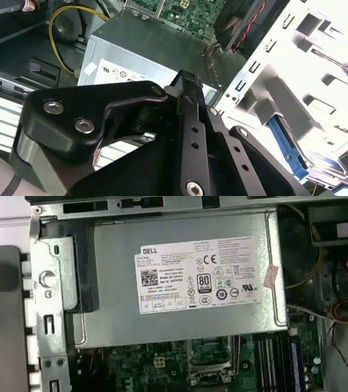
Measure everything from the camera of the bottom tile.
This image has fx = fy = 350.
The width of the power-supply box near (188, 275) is 7.9 centimeters.
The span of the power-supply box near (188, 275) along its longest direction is 11.6 centimeters.
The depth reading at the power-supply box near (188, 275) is 22.0 centimeters.
